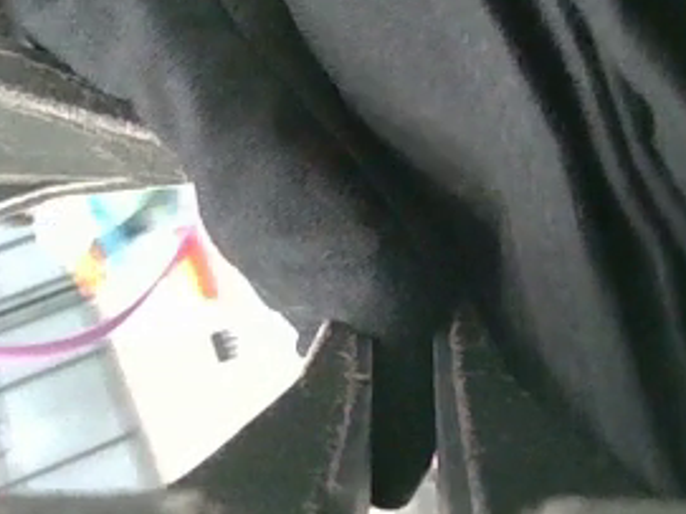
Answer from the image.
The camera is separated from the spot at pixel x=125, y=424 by 2.474 m.
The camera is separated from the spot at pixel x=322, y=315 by 0.124 m.
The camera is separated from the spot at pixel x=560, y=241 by 0.097 m.
